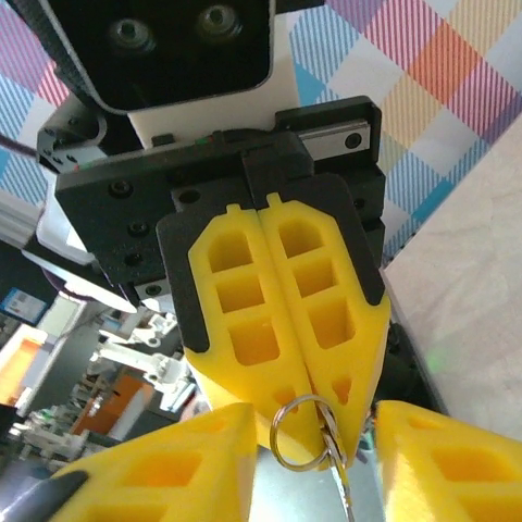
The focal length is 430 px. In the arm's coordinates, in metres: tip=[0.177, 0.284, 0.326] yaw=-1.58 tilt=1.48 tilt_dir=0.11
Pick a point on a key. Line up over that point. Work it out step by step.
Key: pixel (338, 462)
Spot straight below the gripper: (314, 423)
Offset right in the picture ≈ -0.001 m
Offset up in the picture ≈ -0.005 m
Picture right, in the arm's axes = (cos(yaw), sin(yaw)) = (cos(-1.58), sin(-1.58)) = (-0.009, -1.000)
Picture up, in the arm's axes = (-sin(yaw), cos(yaw)) = (1.000, -0.009)
Move = offset right × picture right + offset up × picture up = -0.001 × (-0.009, -1.000) + (-0.005) × (1.000, -0.009) = (-0.005, 0.001) m
New position = tip + move = (0.177, 0.284) + (-0.005, 0.001) = (0.172, 0.285) m
Length of the move = √((-0.005)² + 0.001²) = 0.005 m
Lined up already (within 0.02 m)? 0.005 < 0.02, so yes
